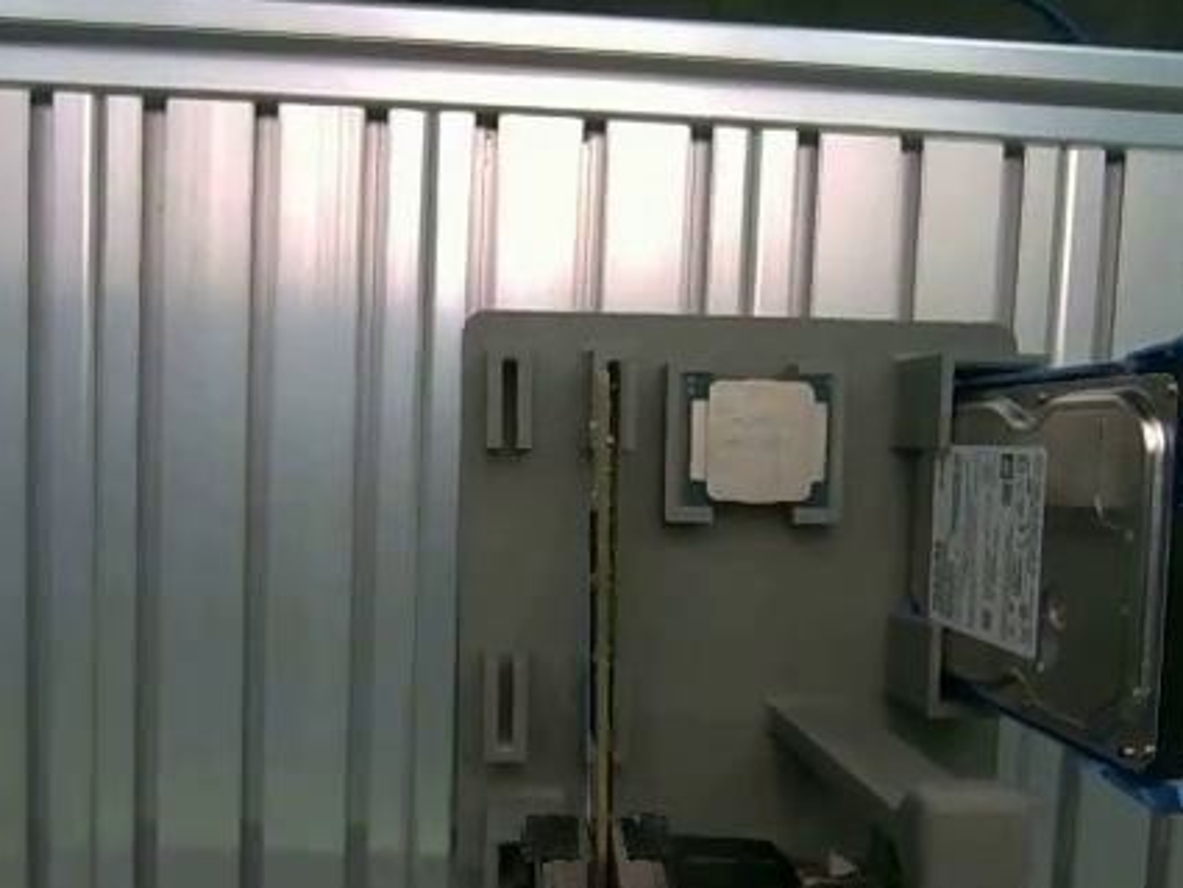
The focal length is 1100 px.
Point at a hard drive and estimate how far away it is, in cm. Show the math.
Position in the image: (1078, 574)
Endpoints: (1062, 735), (1102, 372)
Apparent size = sqrt((1102 - 1062)**2 + (735 - 372)**2) = 365 px
Real size ~ 10.1 cm
Distance from the camera = focal length * real size / apparent size = 1100 * 10.1 / 365 = 30.4 cm
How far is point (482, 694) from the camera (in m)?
0.403
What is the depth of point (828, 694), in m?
0.412
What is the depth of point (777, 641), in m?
0.410
